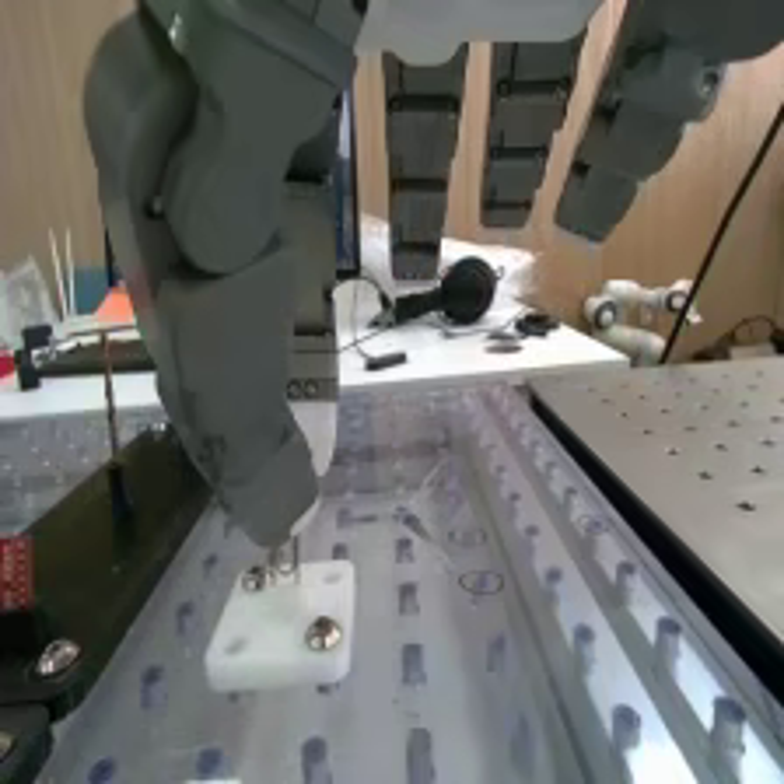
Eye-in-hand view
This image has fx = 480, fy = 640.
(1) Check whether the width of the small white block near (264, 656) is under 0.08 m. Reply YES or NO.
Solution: YES
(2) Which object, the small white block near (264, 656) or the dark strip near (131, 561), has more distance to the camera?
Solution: The dark strip.
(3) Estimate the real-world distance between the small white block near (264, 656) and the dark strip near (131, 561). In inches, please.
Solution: Roughly 2.9 in.
